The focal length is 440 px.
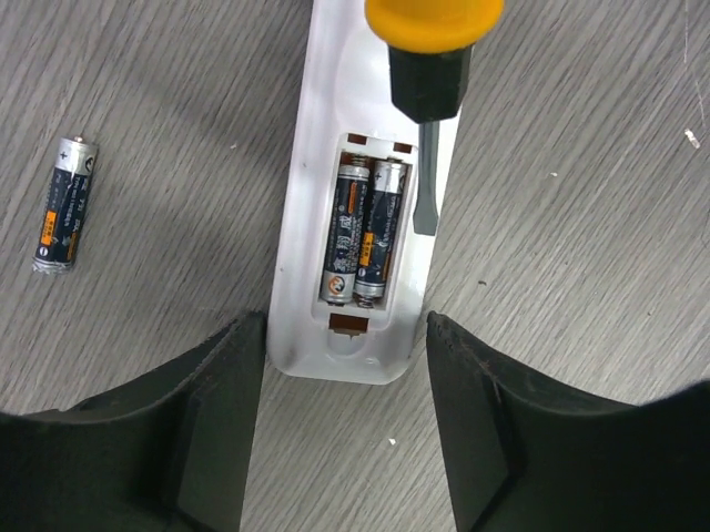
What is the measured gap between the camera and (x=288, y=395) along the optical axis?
0.16 meters

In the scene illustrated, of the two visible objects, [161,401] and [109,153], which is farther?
[109,153]

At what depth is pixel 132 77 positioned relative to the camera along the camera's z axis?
13.2 cm

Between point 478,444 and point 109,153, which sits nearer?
point 478,444

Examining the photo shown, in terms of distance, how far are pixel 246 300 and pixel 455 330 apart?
0.07 metres

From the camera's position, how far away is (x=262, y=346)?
0.14 metres

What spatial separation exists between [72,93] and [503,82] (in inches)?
5.38

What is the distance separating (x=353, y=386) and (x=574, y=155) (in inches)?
4.52

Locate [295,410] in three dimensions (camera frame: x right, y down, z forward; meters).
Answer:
(-0.022, 0.053, 0.161)

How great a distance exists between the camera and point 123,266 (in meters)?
0.14

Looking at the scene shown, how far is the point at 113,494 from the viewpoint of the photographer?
5.7cm

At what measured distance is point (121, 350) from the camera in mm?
149

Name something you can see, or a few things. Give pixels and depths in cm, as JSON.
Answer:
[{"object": "white remote control", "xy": [300, 166], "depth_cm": 12.9}]

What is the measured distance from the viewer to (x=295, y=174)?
5.13 inches

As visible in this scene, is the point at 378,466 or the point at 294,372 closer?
the point at 294,372

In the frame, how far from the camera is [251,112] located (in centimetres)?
13.8

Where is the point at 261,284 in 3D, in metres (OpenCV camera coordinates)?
(-0.033, 0.005, 0.150)

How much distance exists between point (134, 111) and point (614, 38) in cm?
16.0
